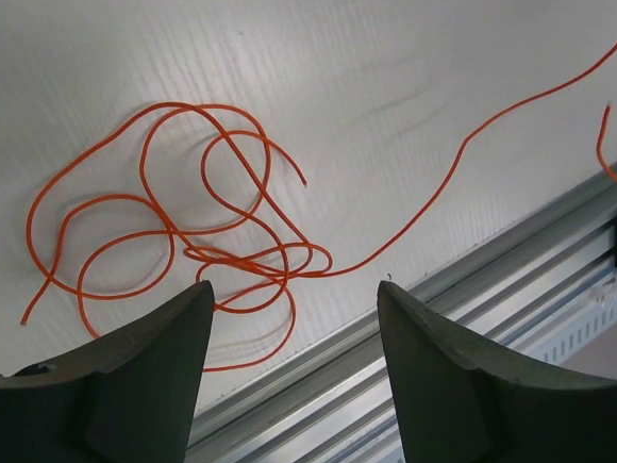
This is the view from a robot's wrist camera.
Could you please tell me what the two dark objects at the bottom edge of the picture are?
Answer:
They look like the black fingers of a gripper.
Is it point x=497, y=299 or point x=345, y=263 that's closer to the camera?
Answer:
point x=345, y=263
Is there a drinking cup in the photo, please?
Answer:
No, there is no drinking cup in view.
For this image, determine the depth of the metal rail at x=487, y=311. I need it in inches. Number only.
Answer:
12.4
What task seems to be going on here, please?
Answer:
Possibly picking up or untangling orange-red cord
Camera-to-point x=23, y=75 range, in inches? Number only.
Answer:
6.3
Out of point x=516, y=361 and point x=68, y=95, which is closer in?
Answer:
point x=516, y=361
